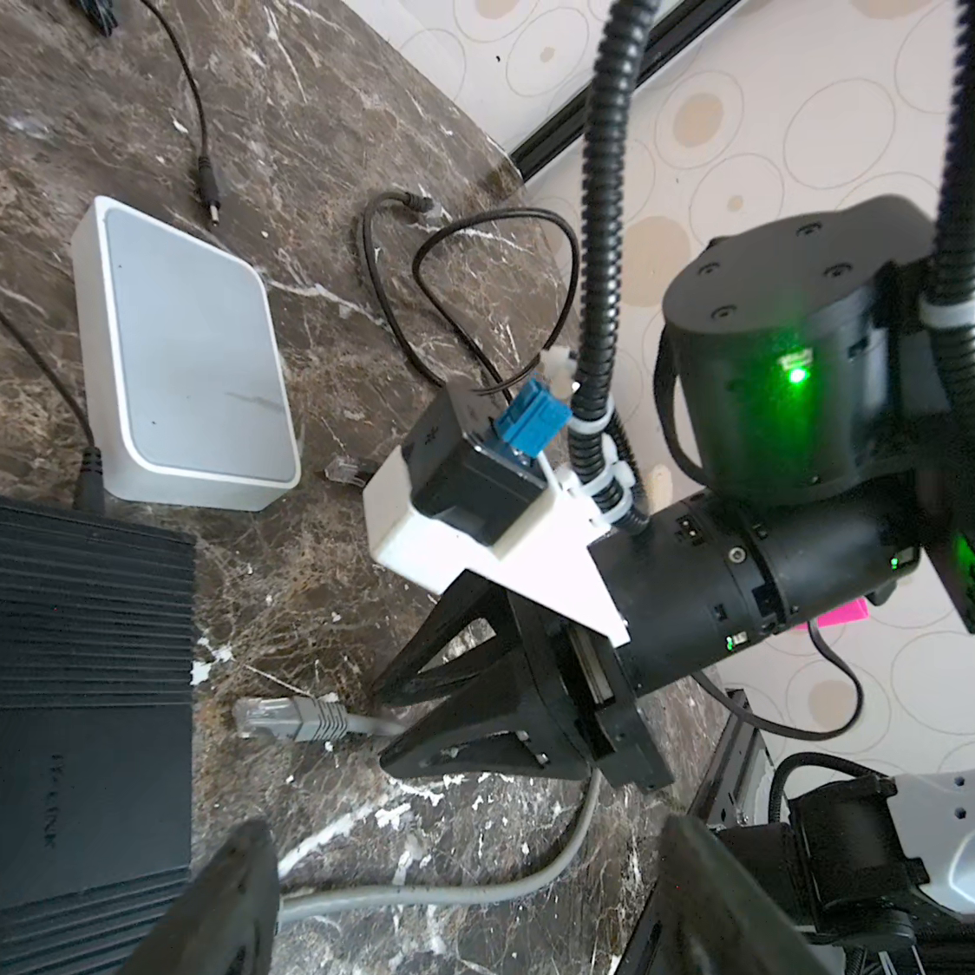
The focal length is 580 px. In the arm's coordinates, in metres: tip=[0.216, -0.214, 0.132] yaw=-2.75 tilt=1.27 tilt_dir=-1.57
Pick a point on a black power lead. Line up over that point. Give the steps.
Black power lead: at (88, 486)
Where the gripper would land: (148, 899)
Error right in the picture ≈ -0.046 m
Error up in the picture ≈ 0.099 m
Picture right, in the arm's axes = (cos(yaw), sin(yaw)) = (cos(-2.75), sin(-2.75)) = (-0.924, -0.382)
Picture up, in the arm's axes = (-sin(yaw), cos(yaw)) = (0.382, -0.924)
Move = error right × picture right + error up × picture up = -0.046 × (-0.924, -0.382) + 0.099 × (0.382, -0.924) = (0.080, -0.074) m
Goal = tip + move = (0.216, -0.214) + (0.080, -0.074) = (0.296, -0.288) m
Length of the move = √(0.080² + (-0.074)²) = 0.109 m
Lined up to begin with (within 0.02 m)? 0.109 ≥ 0.02, so no
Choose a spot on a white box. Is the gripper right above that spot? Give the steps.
White box: at (187, 399)
Where the gripper would land: (148, 899)
Error right in the picture ≈ -0.029 m (measured in the arm's xy plane; from this camera angle, the point appears right of the landing spot)
Error up in the picture ≈ 0.141 m
Picture right, in the arm's axes = (cos(yaw), sin(yaw)) = (cos(-2.75), sin(-2.75)) = (-0.924, -0.382)
Picture up, in the arm's axes = (-sin(yaw), cos(yaw)) = (0.382, -0.924)
Move = error right × picture right + error up × picture up = -0.029 × (-0.924, -0.382) + 0.141 × (0.382, -0.924) = (0.081, -0.119) m
Goal = tip + move = (0.216, -0.214) + (0.081, -0.119) = (0.297, -0.333) m
Length of the move = √(0.081² + (-0.119)²) = 0.144 m
Lined up (within 0.02 m)? 0.144 ≥ 0.02, so no
